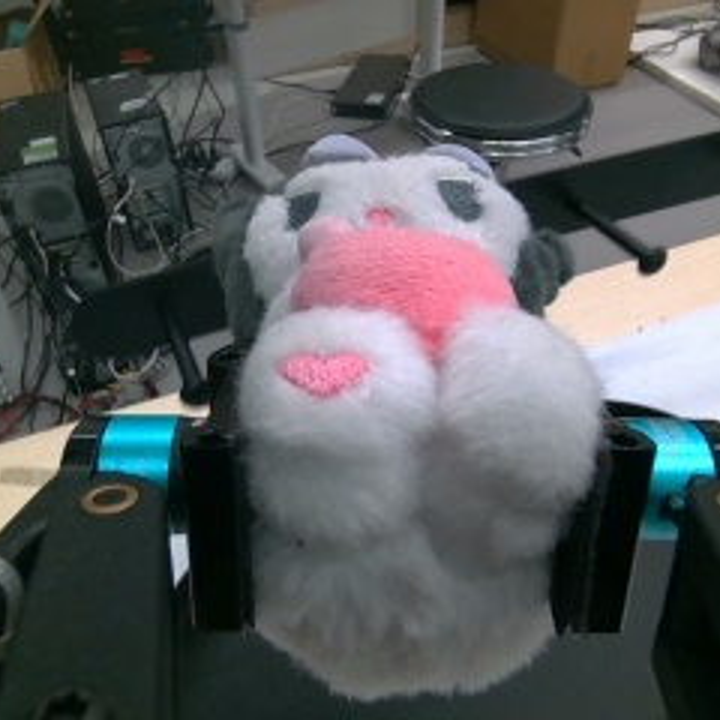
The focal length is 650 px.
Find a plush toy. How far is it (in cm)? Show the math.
Location: (418, 403)
Edges: (244, 430), (599, 393)
Size in pixels = √((599 − 244)² + (430 − 393)²) = 357 px
True size ≈ 4.0 cm
Distance from the camera = focal length × true size ÷ size in pixels = 650 × 4.0 ÷ 357 = 7.3 cm
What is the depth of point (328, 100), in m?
2.262
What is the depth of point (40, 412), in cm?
135.9
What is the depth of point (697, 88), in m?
2.082
